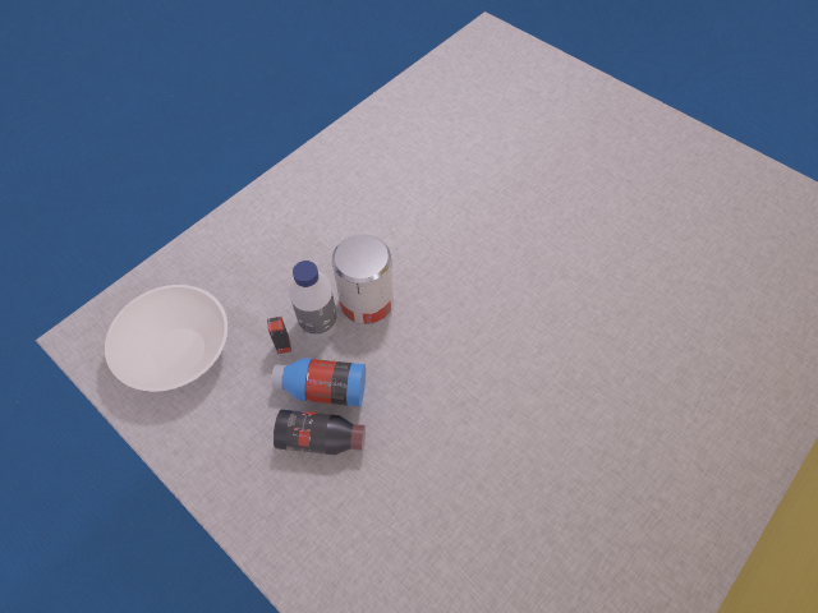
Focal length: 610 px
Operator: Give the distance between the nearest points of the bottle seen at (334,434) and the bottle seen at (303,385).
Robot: 1.6 centimetres
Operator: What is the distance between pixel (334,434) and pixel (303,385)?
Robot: 7.4 centimetres
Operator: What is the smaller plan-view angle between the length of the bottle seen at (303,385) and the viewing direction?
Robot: 83 deg
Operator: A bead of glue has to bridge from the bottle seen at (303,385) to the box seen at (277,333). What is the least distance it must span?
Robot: 3.0 centimetres
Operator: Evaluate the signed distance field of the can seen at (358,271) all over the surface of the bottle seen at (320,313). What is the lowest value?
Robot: 0.8 centimetres
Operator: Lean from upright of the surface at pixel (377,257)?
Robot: 90 deg
